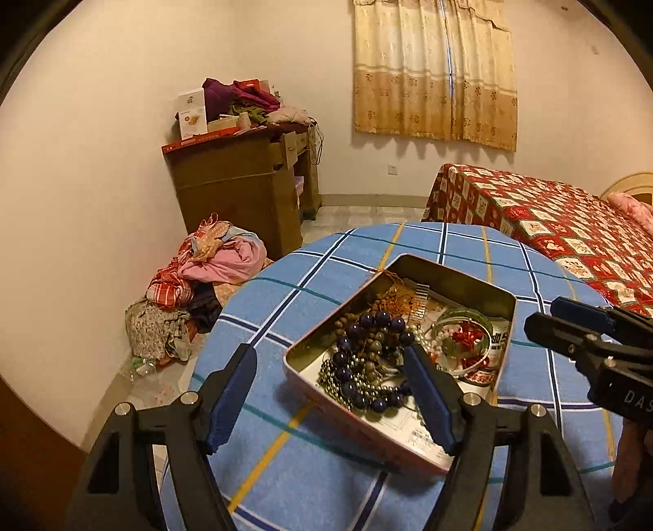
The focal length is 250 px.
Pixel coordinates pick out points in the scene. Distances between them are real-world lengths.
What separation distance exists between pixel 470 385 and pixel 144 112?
141.3 centimetres

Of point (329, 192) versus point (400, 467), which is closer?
point (400, 467)

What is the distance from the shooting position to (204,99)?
85.9cm

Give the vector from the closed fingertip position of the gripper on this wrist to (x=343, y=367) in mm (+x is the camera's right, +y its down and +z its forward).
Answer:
(12, 35, 66)

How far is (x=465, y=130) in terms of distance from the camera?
1.54m

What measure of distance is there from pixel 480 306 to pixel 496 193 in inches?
27.40

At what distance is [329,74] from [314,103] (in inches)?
11.76

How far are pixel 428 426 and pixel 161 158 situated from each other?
4.547ft

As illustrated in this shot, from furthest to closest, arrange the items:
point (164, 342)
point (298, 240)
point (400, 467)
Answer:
point (298, 240), point (164, 342), point (400, 467)

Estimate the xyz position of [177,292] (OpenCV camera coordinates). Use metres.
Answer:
(-0.640, 0.046, 0.920)

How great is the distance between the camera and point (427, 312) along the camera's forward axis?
268mm

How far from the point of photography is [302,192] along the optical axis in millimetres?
1704

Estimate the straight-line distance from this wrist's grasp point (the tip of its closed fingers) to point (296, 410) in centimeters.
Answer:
8.8

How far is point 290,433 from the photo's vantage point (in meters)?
0.16

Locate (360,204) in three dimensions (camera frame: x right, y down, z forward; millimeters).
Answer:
(284, -713, 2229)

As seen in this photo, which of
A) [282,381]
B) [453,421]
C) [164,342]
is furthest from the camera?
[164,342]

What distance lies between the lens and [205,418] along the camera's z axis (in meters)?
0.06

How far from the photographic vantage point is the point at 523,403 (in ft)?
0.52

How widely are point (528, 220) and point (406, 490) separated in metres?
0.70

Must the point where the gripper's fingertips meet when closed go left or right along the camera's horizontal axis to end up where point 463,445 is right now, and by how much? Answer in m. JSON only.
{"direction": "right", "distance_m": 0.038}

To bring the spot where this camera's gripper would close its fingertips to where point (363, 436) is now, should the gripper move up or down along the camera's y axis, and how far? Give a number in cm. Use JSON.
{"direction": "down", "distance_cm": 6.8}

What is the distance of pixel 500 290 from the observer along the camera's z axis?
0.22 metres

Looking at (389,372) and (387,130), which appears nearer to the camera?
(389,372)

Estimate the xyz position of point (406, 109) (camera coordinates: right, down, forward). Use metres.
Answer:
(0.618, -1.372, 1.596)

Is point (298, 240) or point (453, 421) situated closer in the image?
point (453, 421)

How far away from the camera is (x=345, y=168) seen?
205.6 cm

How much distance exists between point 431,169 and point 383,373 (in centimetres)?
222.3
